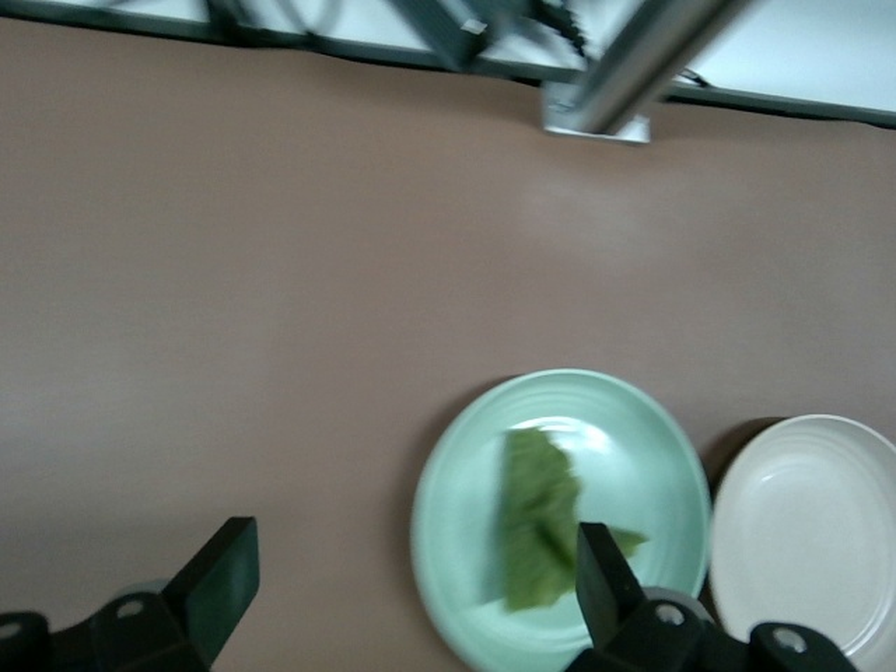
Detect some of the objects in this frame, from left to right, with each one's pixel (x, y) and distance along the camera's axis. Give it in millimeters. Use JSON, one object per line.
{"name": "green lettuce leaf", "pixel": [538, 522], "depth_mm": 350}
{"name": "light green plate", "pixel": [637, 469], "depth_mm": 377}
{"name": "white plate", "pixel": [804, 522], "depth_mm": 404}

